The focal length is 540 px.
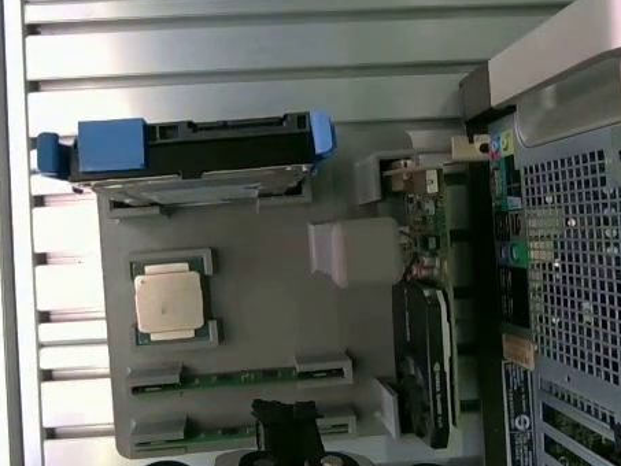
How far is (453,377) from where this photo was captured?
307 mm

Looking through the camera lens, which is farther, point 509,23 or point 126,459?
point 509,23

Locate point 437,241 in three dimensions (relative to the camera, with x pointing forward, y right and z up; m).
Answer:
(0.307, 0.070, -0.005)

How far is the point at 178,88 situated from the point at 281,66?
0.074 m

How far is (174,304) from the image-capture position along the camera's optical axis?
1.125ft

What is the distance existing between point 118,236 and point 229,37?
15.9cm

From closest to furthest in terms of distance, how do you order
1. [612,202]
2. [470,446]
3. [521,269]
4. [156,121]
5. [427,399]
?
[612,202], [427,399], [521,269], [156,121], [470,446]

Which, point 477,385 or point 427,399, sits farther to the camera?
point 477,385

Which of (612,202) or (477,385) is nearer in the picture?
(612,202)

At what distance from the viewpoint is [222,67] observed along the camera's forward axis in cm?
37.2

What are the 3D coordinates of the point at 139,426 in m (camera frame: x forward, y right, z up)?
(0.348, -0.113, -0.128)

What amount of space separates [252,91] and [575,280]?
0.758 feet

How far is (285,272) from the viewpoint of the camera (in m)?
0.366

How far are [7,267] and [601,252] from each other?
0.358 meters

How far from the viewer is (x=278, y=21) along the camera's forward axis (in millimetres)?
378

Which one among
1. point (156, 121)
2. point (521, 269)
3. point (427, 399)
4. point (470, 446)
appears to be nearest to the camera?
point (427, 399)

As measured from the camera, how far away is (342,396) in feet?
1.206

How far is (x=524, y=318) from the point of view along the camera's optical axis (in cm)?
34.5

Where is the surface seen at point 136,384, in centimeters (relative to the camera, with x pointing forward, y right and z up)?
(33.2, -11.0, -9.5)

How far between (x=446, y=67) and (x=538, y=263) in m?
0.156

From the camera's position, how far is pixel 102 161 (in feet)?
0.672

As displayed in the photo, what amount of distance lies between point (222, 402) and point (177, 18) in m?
0.267

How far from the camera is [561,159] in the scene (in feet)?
0.975
